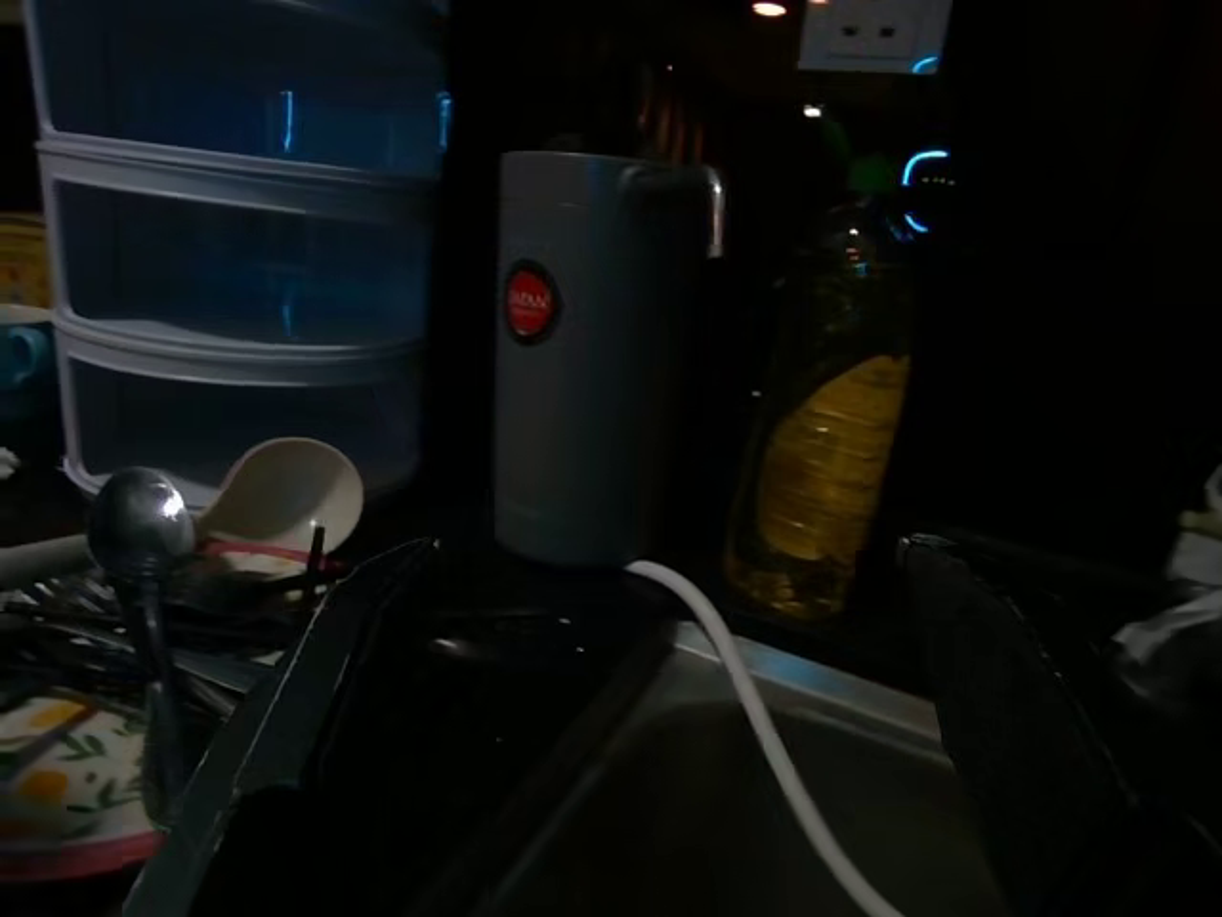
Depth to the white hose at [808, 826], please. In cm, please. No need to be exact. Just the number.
40
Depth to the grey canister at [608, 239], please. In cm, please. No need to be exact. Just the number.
42
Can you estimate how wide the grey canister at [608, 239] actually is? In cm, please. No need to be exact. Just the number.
11
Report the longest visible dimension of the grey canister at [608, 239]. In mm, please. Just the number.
236
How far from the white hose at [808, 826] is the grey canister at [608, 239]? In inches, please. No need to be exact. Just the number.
13
